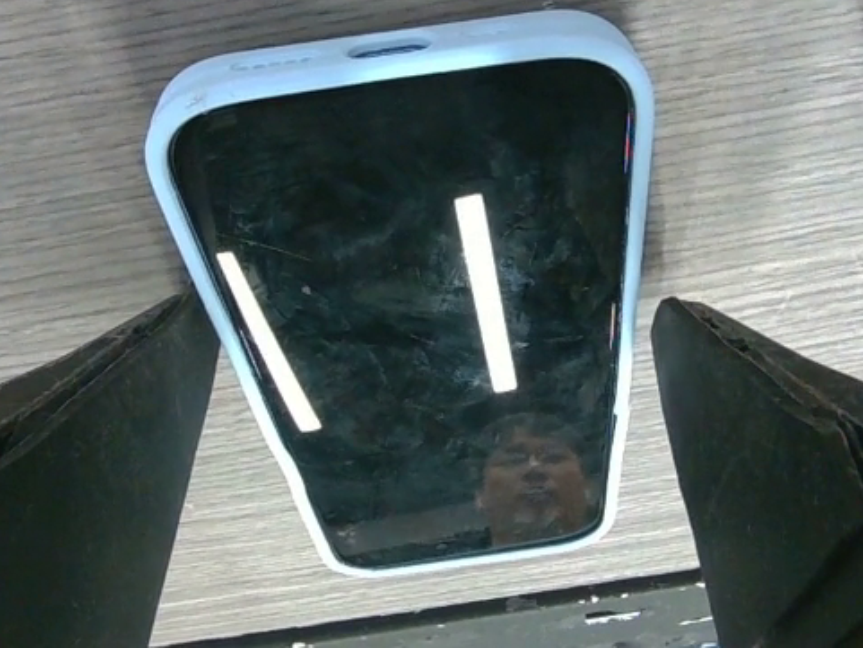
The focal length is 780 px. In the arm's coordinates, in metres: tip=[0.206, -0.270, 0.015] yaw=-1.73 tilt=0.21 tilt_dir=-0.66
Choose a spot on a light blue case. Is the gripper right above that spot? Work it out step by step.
Light blue case: pixel (411, 307)
Where the gripper would land: (437, 314)
Gap right in the image ≈ -0.004 m
Gap up in the image ≈ 0.008 m
Image right, in the arm's axes = (cos(yaw), sin(yaw)) = (cos(-1.73), sin(-1.73)) = (-0.159, -0.987)
Image up, in the arm's axes = (-sin(yaw), cos(yaw)) = (0.987, -0.159)
Move = gap right × image right + gap up × image up = -0.004 × (-0.159, -0.987) + 0.008 × (0.987, -0.159) = (0.009, 0.003) m
Target = tip + move = (0.206, -0.270) + (0.009, 0.003) = (0.215, -0.267) m
Length of the move = √(0.009² + 0.003²) = 0.009 m
Lined up (within 0.02 m)? 0.009 < 0.02, so yes
